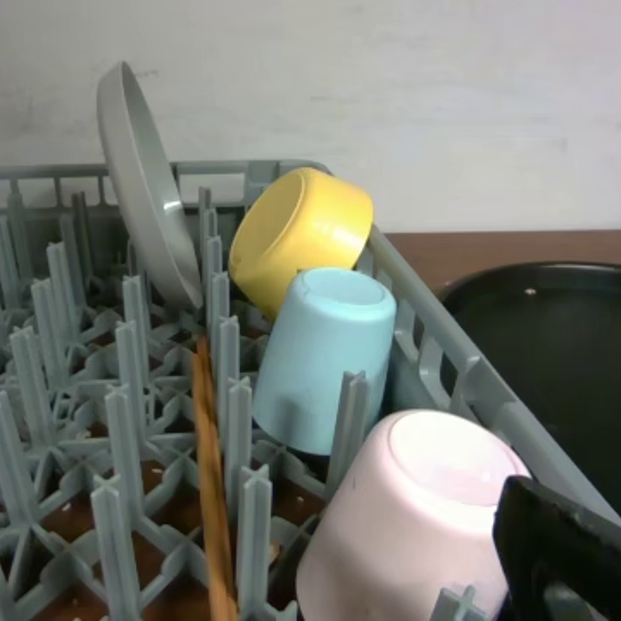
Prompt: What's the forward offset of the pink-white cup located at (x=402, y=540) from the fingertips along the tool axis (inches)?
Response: Approximately 2.3 in.

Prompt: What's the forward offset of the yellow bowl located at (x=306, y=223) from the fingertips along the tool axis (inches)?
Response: Approximately 11.2 in.

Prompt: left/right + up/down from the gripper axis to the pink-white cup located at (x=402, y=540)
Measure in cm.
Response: Right by 5.6 cm, down by 7.3 cm.

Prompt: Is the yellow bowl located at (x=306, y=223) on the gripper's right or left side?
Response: Right.

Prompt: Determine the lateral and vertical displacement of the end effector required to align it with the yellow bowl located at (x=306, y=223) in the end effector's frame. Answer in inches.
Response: Right by 2.0 in, down by 1.5 in.

